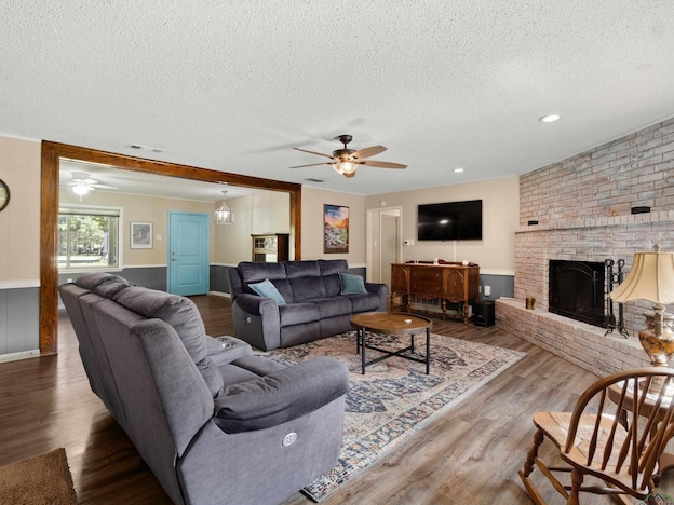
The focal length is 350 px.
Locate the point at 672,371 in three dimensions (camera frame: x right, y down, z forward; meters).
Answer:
(1.12, 0.40, 1.16)

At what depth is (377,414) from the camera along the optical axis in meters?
2.46

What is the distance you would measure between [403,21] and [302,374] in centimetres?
182

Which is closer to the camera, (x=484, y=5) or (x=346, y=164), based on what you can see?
(x=484, y=5)

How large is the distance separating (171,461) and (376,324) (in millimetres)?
2241

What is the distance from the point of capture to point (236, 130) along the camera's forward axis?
3.43 m

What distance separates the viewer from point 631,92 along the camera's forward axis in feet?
8.34

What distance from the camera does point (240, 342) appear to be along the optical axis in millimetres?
2572

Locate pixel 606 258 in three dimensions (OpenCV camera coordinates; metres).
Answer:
(2.81, 0.06, 3.63)

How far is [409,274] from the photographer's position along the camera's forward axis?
6.15m

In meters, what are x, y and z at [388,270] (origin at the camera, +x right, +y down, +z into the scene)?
(1.11, 0.39, 7.52)

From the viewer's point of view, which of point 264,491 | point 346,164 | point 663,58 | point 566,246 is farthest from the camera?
point 566,246

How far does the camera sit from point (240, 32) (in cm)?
188

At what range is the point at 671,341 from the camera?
5.66 ft

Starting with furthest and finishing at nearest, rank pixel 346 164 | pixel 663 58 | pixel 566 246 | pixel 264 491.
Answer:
1. pixel 566 246
2. pixel 346 164
3. pixel 663 58
4. pixel 264 491

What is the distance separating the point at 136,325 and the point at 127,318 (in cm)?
23

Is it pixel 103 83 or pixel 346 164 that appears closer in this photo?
pixel 103 83

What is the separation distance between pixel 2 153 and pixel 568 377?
593 centimetres

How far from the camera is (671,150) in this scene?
3.05 meters

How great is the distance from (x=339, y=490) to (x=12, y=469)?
1.72 meters

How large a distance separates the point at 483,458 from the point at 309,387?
1188 millimetres

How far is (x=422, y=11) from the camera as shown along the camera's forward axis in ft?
5.59

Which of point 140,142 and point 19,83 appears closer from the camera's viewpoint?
point 19,83
